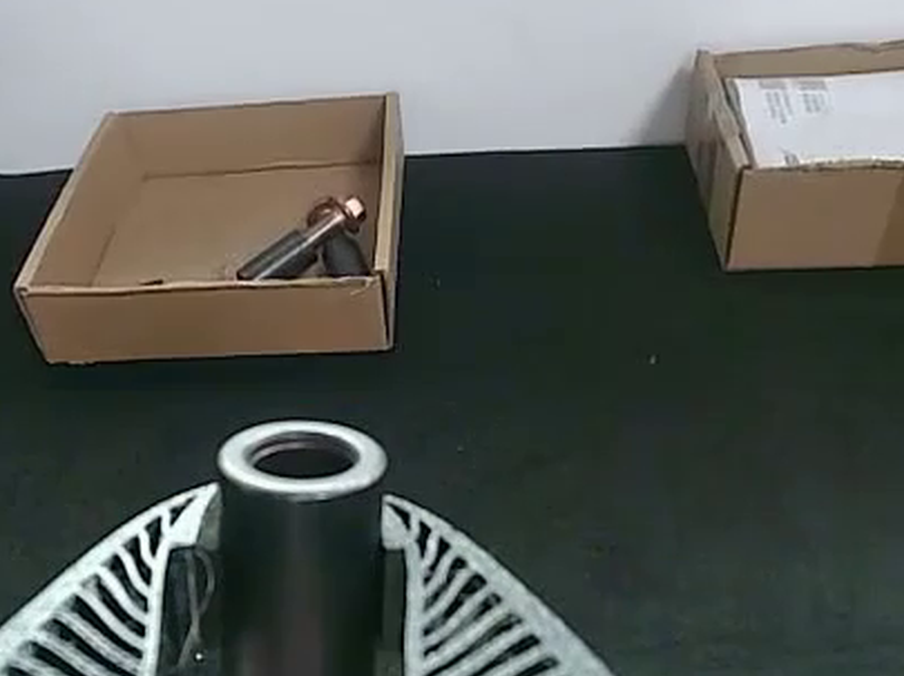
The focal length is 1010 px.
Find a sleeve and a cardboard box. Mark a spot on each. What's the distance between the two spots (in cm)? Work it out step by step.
Sleeve: pixel (300, 610), depth ≈ 12.0 cm
Cardboard box: pixel (204, 306), depth ≈ 42.8 cm
Difference across the image ≈ 6.8 cm
Depth difference = 42.8 − 12.0 = 30.8 cm
Distance = √(difference across the image² + depth difference²) = √(6.8² + 30.8²) = 31.5 cm
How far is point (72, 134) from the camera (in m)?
0.569
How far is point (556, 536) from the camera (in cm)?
35.5
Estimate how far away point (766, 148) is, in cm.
43.5
